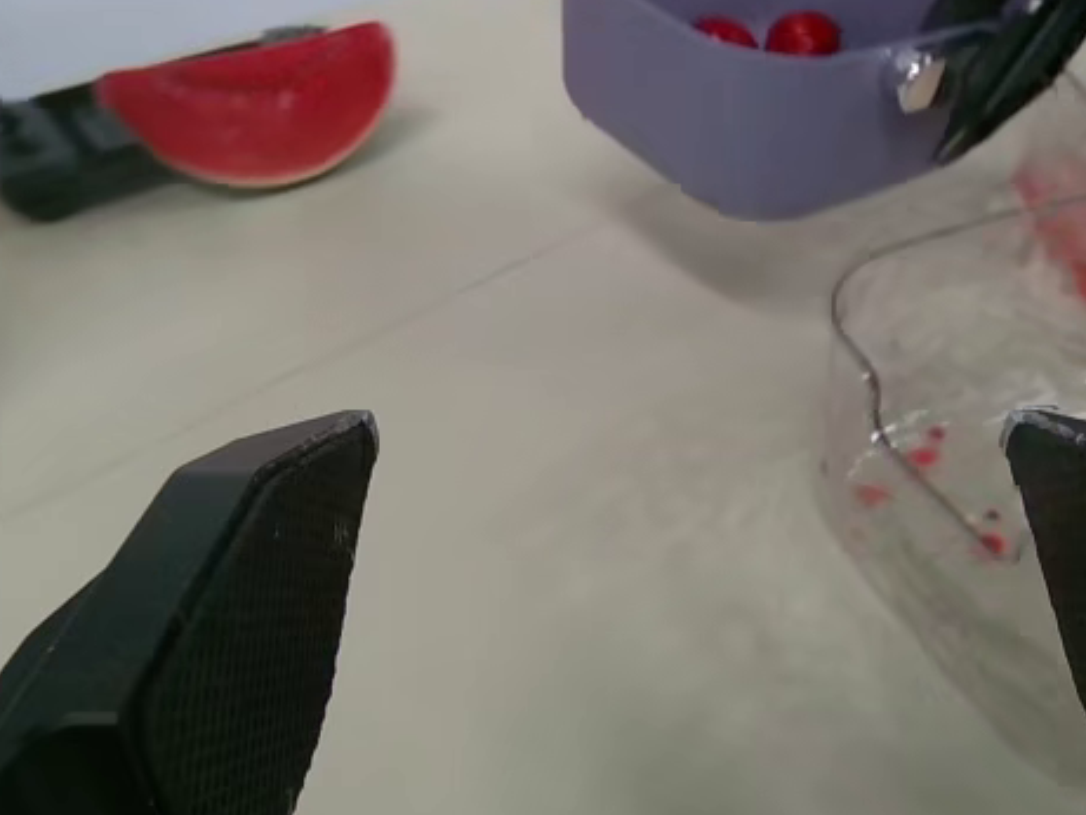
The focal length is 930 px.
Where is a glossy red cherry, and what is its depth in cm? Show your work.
Pixel: (806, 31)
Endpoints: (769, 34), (842, 34)
Span in pixels = 842 - 769 = 73 px
True span ≈ 3.1 cm
Depth = focal length × true span / span in pixels = 930 × 3.1 / 73 = 39.5 cm
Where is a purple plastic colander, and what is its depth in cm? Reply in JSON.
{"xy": [759, 135], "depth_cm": 29.6}
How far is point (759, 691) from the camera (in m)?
0.24
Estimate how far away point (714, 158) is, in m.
0.31
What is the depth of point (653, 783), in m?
0.22
